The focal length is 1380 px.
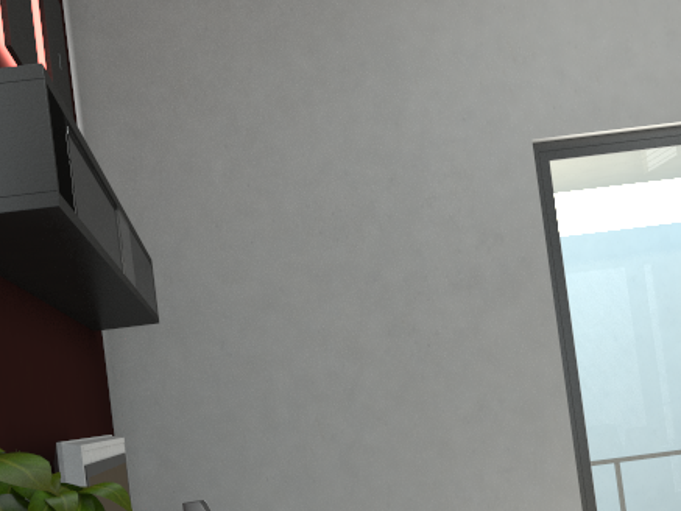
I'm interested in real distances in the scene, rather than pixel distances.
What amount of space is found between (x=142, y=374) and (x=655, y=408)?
102 inches

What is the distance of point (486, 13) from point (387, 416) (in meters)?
2.10

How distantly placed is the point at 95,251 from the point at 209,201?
129 inches

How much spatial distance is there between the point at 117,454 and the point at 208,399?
211 centimetres

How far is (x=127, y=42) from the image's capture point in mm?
6948

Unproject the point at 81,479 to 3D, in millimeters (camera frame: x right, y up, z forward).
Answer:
(-683, -590, 3594)

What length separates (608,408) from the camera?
23.0ft

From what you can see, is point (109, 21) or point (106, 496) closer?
point (106, 496)

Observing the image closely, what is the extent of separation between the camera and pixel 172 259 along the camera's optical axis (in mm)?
6840

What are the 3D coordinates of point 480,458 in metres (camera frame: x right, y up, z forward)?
(0.69, -1.01, 6.84)

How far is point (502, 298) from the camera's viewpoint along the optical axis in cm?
694

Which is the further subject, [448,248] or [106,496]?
[448,248]

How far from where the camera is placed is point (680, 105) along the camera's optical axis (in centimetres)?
712

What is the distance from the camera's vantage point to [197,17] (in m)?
6.99

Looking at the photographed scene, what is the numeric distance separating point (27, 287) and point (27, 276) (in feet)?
0.93

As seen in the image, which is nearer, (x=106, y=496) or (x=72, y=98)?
(x=106, y=496)

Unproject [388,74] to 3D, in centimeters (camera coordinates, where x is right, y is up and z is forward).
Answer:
(24, 91, 703)

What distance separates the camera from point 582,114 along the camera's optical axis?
279 inches

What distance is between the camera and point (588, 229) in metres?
7.12

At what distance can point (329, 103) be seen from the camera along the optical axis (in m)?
6.99

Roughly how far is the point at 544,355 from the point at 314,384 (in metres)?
1.16
